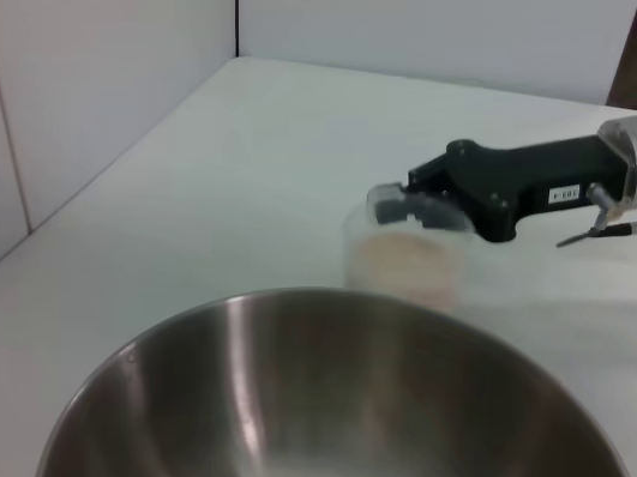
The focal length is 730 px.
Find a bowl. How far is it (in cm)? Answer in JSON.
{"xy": [336, 456], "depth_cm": 38.7}
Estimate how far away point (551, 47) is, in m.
0.729
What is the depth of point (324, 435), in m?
0.392
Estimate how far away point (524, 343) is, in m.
0.464
